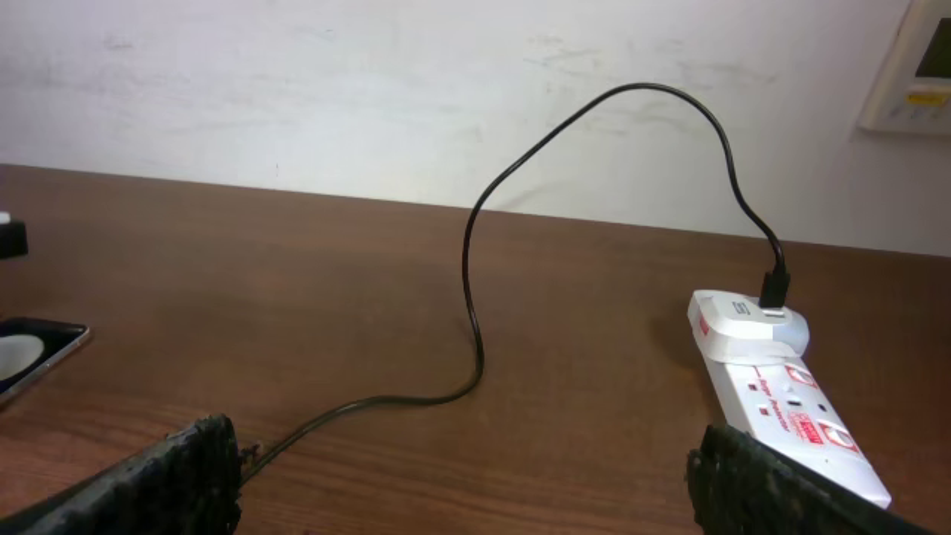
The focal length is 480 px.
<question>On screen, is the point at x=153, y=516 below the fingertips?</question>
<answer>Yes.</answer>
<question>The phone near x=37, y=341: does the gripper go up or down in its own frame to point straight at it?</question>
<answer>Down.</answer>
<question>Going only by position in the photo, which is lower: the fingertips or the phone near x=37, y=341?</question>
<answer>The fingertips.</answer>
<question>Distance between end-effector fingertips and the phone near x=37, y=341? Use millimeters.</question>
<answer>422 millimeters.</answer>
